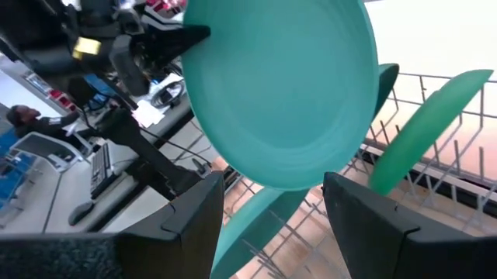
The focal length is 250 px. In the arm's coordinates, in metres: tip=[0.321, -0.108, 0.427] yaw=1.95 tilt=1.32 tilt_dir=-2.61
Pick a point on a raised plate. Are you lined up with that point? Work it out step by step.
Raised plate: pixel (283, 86)
Spot straight below the gripper: below the image
Error right in the image ≈ 0.001 m
Error up in the image ≈ 0.180 m
Image right, in the arm's axes = (cos(yaw), sin(yaw)) = (cos(1.95), sin(1.95)) = (-0.370, 0.929)
Image up, in the arm's axes = (-sin(yaw), cos(yaw)) = (-0.929, -0.370)
Move = error right × image right + error up × image up = 0.001 × (-0.370, 0.929) + 0.180 × (-0.929, -0.370) = (-0.168, -0.066) m
Target = tip + move = (0.321, -0.108) + (-0.168, -0.066) = (0.153, -0.174) m
Distance to move = √((-0.168)² + (-0.066)²) = 0.180 m
Lined up (within 0.02 m)? 0.180 ≥ 0.02, so no
